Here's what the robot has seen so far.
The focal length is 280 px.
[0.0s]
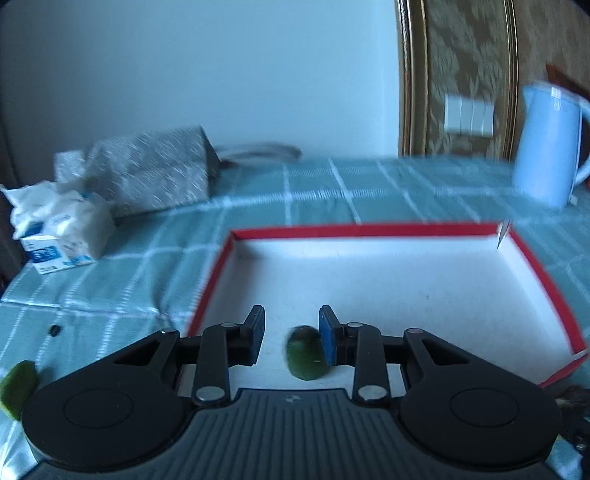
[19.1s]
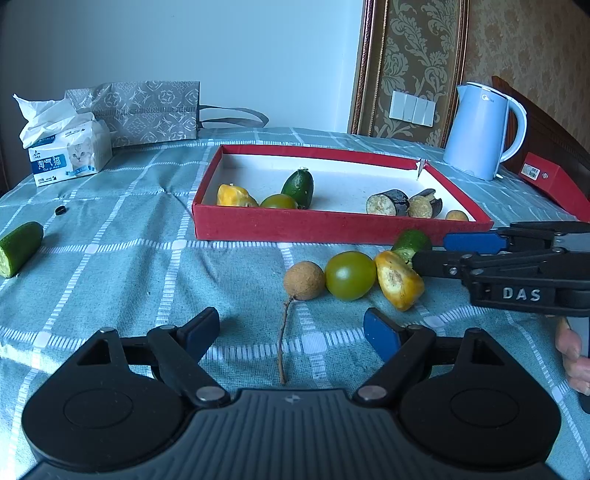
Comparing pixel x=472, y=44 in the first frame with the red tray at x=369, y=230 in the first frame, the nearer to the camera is the red tray at x=369, y=230 in the first frame.
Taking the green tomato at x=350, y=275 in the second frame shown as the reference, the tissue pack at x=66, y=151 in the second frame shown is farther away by 122 millimetres.
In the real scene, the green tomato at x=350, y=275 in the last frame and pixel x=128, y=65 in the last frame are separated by 831 millimetres, point to point.
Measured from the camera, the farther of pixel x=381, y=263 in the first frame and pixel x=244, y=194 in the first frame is pixel x=244, y=194 in the first frame.
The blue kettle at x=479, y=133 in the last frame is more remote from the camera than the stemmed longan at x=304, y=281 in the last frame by 330 millimetres.
